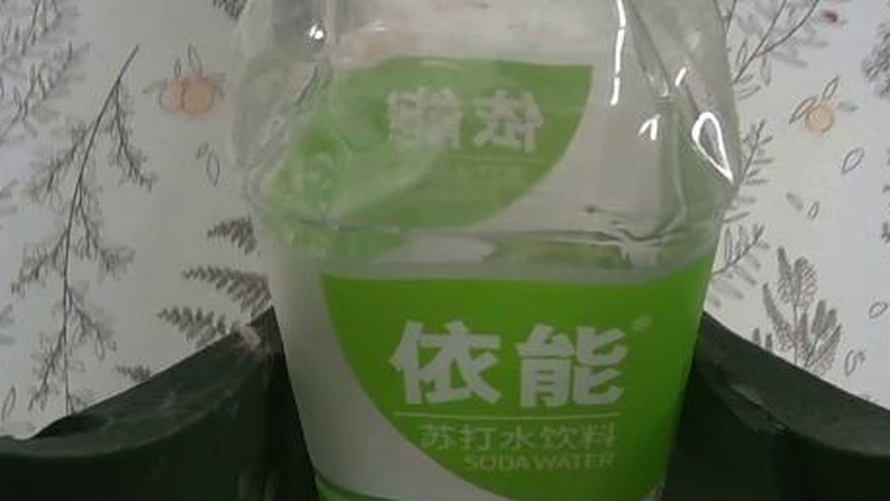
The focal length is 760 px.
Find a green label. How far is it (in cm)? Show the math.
Position in the image: (539, 389)
Endpoints: (370, 399), (683, 386)
Apparent size = √((683 - 370)² + (399 - 386)²) = 313 px
Physical size ≈ 3.8 cm
Depth = focal length × physical size / apparent size = 760 × 3.8 / 313 = 9.2 cm
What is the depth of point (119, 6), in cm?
22.8
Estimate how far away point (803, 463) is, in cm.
6.2
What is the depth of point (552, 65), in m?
0.076
